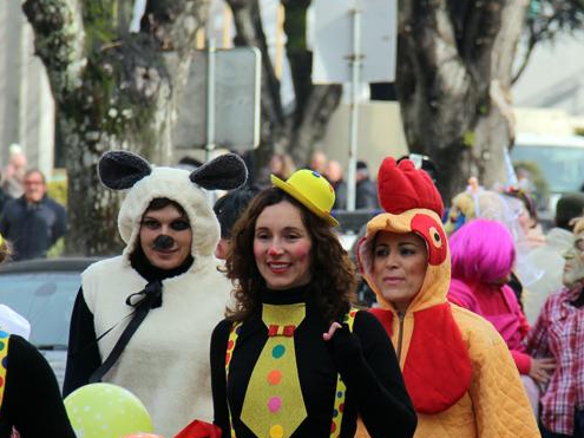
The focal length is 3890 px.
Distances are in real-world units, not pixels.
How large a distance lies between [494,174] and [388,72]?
11.5 ft

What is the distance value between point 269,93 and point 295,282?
56.5m

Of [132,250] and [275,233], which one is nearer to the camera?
[275,233]

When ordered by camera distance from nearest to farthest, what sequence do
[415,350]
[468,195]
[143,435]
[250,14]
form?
[143,435], [415,350], [468,195], [250,14]

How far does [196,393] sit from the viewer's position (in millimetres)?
12595

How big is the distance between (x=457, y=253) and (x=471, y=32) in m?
17.1

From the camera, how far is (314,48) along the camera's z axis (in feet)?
99.3

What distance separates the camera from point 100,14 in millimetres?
28994

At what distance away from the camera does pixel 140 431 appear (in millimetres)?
10557

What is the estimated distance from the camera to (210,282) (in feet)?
42.3

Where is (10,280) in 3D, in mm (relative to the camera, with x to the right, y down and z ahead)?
(-1485, 323, 20485)

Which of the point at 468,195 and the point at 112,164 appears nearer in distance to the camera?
the point at 112,164

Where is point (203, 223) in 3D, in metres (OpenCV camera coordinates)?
(-0.29, 0.02, 12.90)

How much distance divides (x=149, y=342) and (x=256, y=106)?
58.0 ft

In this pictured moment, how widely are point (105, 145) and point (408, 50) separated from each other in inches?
212

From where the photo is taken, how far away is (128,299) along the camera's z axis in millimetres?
12677

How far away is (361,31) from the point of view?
30.3 metres

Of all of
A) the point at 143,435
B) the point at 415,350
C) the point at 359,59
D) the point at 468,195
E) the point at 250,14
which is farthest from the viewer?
the point at 250,14

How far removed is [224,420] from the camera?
1020 centimetres

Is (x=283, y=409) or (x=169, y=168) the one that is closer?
(x=283, y=409)

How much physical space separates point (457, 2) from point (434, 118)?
6.02 ft

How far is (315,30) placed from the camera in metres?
30.3

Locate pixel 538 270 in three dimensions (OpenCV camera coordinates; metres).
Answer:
(1.28, 0.27, 20.17)
